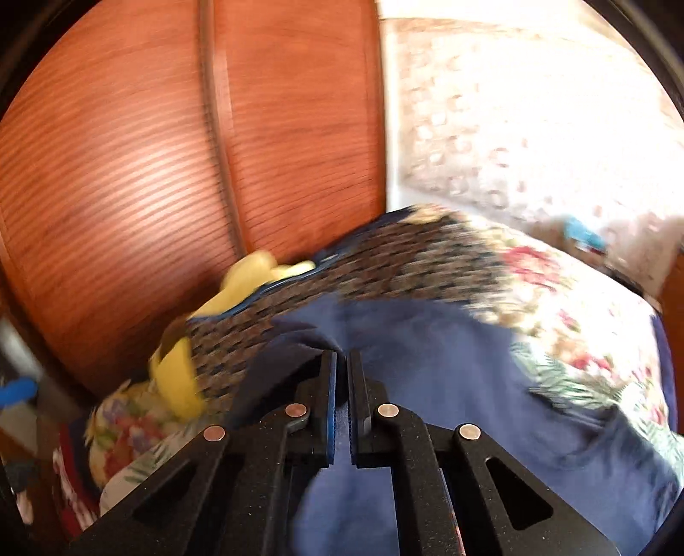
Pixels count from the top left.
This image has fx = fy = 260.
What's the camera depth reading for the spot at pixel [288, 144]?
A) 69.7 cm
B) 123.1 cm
A
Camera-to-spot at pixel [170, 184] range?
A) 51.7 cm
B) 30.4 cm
A
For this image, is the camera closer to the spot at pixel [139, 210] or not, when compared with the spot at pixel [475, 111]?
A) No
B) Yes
B
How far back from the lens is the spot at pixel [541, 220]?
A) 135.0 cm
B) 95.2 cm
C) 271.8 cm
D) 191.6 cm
A
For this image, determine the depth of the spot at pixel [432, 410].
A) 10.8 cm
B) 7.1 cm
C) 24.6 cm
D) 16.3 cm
D
